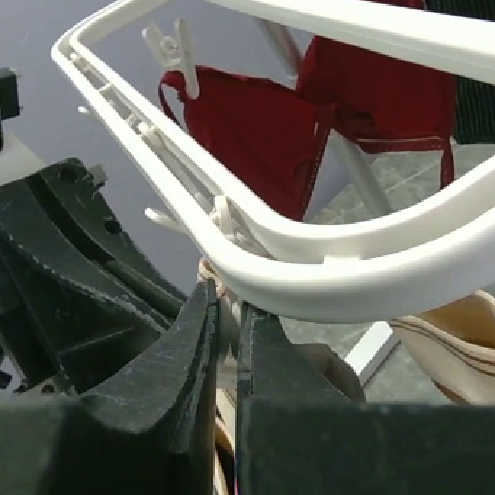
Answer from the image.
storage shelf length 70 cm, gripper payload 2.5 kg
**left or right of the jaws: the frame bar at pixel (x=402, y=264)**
Right

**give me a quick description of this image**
A wrist or gripper camera view with dark jaws at the bottom holding something beige, next to a white plastic frame with clips, with dark red fabric hanging behind it.

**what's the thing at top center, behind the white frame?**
It's a piece of dark red fabric with thin straps or edging.

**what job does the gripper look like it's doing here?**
Probably hanging laundry on a clip hanger

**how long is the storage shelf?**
70 cm

